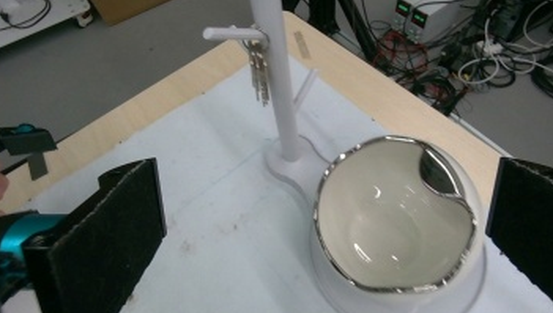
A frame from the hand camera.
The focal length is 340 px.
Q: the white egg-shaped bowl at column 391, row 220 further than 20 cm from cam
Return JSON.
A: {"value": true}
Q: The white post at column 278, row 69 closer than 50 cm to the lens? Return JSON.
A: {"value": true}
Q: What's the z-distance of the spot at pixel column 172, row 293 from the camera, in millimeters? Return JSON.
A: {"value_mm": 343}
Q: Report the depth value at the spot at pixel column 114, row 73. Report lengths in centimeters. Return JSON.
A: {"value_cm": 151.5}
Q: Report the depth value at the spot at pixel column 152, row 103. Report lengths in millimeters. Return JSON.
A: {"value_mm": 513}
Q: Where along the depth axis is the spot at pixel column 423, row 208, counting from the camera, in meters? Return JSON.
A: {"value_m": 0.304}
